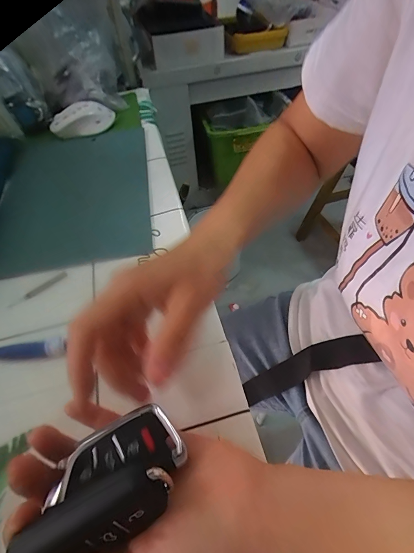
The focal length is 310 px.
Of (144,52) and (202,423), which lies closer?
(202,423)

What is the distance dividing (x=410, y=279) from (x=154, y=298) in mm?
162

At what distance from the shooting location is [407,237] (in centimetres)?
20.2

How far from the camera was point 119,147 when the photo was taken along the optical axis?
1.893 ft

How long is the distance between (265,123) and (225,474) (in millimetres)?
1309

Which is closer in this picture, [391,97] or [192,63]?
[391,97]

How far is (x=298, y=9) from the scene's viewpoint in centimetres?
114.1

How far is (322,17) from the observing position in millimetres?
1178

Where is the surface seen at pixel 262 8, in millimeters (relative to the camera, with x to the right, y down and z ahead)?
(199, -969, 1136)

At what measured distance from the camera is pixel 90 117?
490 millimetres

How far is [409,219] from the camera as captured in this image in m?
0.199

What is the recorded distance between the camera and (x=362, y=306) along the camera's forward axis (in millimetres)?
256

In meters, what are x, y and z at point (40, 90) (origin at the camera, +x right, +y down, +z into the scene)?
(-0.268, -0.299, 0.507)

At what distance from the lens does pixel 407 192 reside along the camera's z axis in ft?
0.647

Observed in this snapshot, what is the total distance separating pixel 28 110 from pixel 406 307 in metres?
0.607

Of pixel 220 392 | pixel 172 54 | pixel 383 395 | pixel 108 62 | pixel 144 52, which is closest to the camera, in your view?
pixel 220 392

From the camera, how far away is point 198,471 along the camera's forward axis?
0.540 ft

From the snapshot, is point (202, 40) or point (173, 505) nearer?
point (173, 505)

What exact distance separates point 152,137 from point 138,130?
123 mm

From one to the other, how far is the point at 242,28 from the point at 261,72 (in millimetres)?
166

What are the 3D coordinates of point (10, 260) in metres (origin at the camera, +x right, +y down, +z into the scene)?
(-0.398, -0.033, 0.634)

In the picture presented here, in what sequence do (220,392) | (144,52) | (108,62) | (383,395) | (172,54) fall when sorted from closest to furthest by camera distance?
(220,392) → (383,395) → (108,62) → (144,52) → (172,54)

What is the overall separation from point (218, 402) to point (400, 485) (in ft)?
0.381
